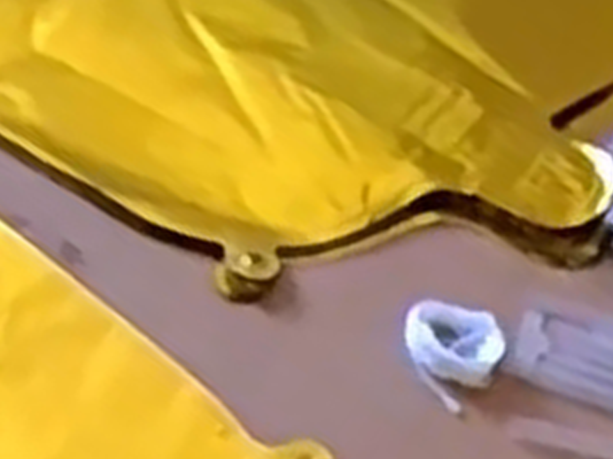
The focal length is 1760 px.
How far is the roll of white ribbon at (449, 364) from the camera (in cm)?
51.2
